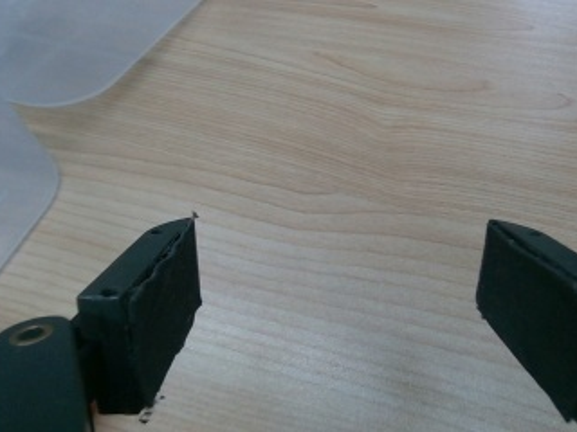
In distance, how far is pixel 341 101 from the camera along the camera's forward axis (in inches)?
8.19

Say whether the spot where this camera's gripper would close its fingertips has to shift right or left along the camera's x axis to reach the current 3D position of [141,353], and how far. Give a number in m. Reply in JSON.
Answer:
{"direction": "left", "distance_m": 0.039}

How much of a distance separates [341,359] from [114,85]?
0.191 metres

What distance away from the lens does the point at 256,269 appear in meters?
0.160

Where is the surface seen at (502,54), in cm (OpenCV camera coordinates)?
(12.5, -9.4, 22.2)

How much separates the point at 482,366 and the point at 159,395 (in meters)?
0.113

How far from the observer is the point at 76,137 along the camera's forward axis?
0.670 ft

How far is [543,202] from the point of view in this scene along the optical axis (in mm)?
168

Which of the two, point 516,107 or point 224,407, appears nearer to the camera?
point 224,407

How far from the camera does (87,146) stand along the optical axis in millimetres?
200

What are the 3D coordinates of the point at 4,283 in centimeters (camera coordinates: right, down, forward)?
(-11.5, 2.7, 16.3)

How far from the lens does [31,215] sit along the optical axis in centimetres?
17.8

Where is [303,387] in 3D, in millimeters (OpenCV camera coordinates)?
(5, 59, 135)

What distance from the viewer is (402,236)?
164 millimetres

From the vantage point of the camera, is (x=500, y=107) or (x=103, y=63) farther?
(x=103, y=63)

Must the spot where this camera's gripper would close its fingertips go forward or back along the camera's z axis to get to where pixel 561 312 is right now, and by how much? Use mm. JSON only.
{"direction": "back", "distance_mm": 43}

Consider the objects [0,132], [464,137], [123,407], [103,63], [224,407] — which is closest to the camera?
[123,407]

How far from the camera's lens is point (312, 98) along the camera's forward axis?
0.210 meters

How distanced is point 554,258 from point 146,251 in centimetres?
8.0

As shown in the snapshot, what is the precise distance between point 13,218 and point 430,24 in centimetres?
25.1

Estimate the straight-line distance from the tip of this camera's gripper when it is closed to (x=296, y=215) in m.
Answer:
0.062

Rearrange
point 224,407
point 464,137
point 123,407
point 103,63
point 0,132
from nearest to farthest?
point 123,407
point 224,407
point 0,132
point 464,137
point 103,63

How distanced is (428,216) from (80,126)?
0.592ft

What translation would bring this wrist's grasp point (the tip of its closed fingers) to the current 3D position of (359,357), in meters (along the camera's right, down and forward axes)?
(0.012, 0.044, 0.028)

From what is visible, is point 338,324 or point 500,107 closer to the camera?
point 338,324

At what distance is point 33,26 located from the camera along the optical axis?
0.839 ft

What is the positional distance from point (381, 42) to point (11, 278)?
0.224 meters
